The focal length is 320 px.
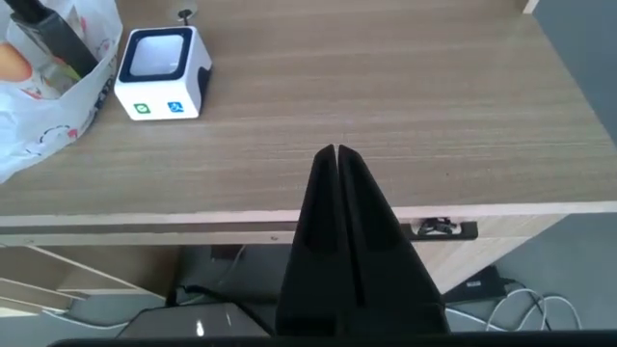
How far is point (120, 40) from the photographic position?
21.48 inches

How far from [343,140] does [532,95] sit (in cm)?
29.0

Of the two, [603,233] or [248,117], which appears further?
[603,233]

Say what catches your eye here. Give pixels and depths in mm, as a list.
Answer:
- barcode scanner (161,70): 405 mm
- shopping bag (43,87): 404 mm

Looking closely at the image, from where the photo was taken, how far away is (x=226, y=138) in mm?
419

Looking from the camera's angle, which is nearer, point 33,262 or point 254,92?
point 254,92

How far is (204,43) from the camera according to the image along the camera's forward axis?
1.768 ft

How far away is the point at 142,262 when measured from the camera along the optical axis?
3.047 ft

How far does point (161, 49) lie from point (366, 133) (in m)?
0.300

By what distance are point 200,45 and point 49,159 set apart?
25.3 centimetres

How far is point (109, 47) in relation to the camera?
1.557ft

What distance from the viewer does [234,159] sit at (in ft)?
1.310

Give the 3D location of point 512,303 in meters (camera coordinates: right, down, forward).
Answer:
(0.665, 0.433, 1.015)

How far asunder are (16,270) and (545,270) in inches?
62.75

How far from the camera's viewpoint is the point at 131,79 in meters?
0.394

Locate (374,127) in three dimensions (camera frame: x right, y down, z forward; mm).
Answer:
(89, -58, 424)

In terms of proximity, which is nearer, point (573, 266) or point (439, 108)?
point (439, 108)

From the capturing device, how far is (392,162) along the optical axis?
39.6 cm
